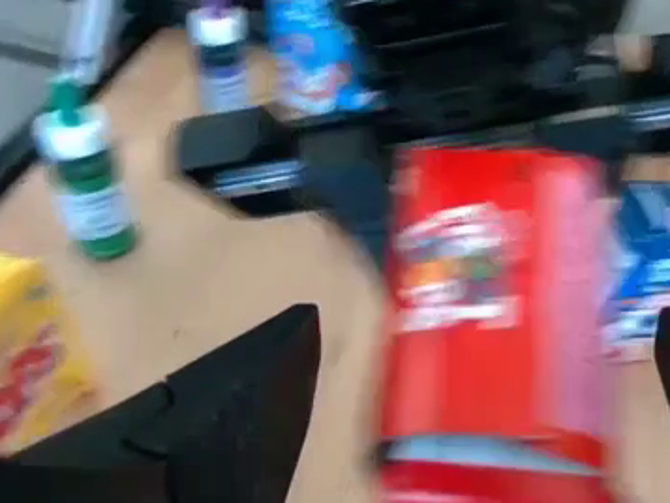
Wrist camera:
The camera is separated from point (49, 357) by 11 inches.
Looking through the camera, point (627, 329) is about 13 inches away.
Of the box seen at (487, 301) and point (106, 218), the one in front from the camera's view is the box seen at (487, 301).
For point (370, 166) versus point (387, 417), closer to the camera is point (387, 417).
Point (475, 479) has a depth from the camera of 4 inches.
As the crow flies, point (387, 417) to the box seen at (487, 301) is 1 inch.
